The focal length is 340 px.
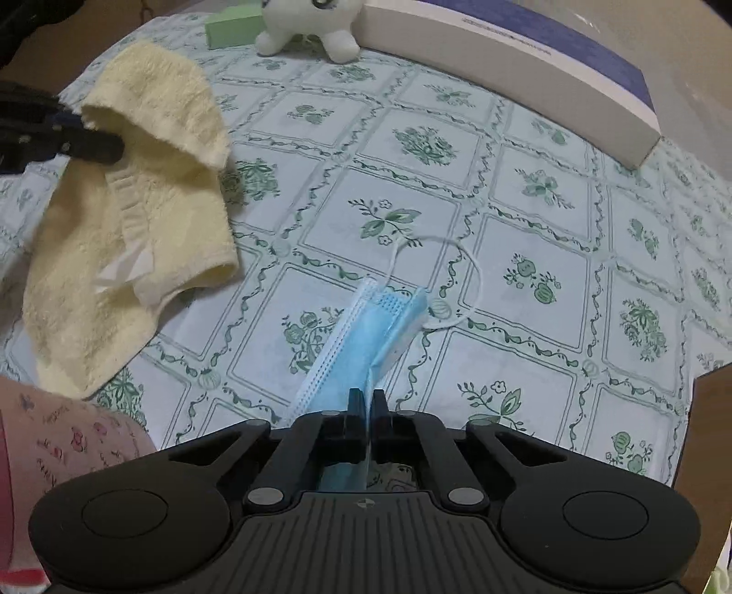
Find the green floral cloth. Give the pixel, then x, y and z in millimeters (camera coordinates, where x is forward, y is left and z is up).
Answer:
(526, 219), at (212, -111, 66)

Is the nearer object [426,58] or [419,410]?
[419,410]

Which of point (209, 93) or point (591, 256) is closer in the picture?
point (209, 93)

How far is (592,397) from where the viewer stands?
0.542 feet

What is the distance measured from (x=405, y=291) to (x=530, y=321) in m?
0.077

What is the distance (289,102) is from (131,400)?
271 millimetres

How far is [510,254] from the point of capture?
0.200 m

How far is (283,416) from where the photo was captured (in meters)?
0.163

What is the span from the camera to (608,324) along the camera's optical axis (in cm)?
18.2

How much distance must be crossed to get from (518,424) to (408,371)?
6.6cm

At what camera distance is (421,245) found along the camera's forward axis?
202mm

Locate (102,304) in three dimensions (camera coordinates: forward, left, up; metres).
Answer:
(0.166, 0.163, 0.006)

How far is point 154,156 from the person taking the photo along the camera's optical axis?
160 millimetres

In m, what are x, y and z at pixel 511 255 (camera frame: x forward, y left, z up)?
(0.200, -0.092, 0.037)

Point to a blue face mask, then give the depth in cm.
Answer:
(366, 334), 17.9 cm

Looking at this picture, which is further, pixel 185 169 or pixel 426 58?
pixel 426 58

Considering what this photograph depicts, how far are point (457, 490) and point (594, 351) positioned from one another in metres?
0.168

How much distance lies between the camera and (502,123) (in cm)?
25.4

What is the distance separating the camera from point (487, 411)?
16.4 centimetres
